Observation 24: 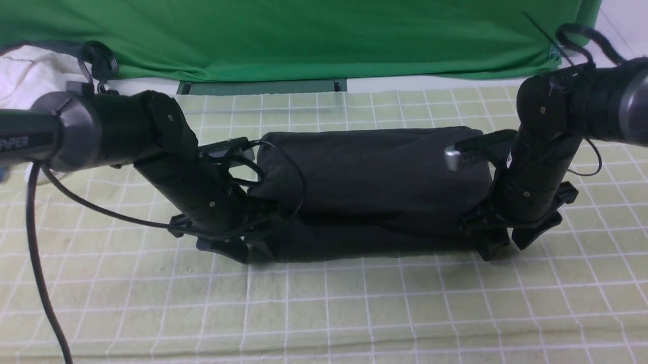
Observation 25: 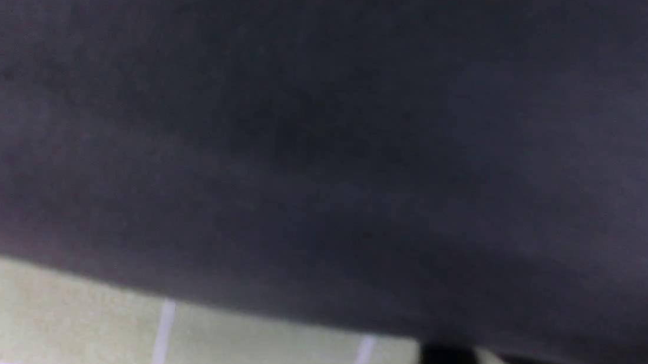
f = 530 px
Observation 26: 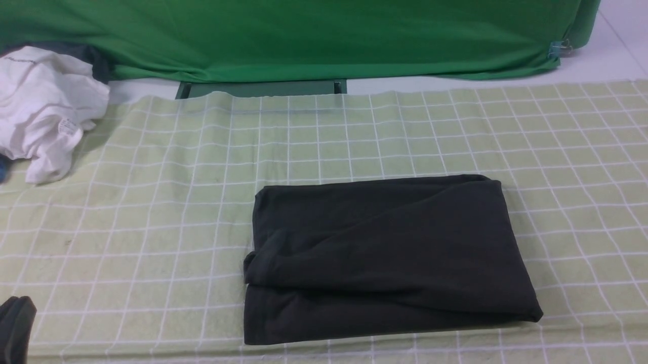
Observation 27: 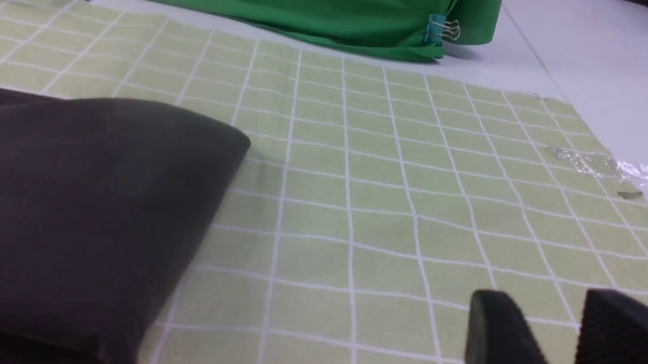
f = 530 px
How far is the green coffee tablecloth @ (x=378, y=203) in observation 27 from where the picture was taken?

Depth: 40.0 cm.

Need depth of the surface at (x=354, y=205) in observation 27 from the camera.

Looks like 39.0 cm.

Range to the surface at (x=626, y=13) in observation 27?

About 117.3 cm.

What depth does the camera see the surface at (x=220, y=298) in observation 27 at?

About 29.7 cm from the camera.

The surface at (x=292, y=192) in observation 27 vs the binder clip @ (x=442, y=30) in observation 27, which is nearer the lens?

It's the surface at (x=292, y=192) in observation 27.

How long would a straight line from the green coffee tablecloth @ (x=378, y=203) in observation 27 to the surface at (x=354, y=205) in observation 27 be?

approx 2.2 cm

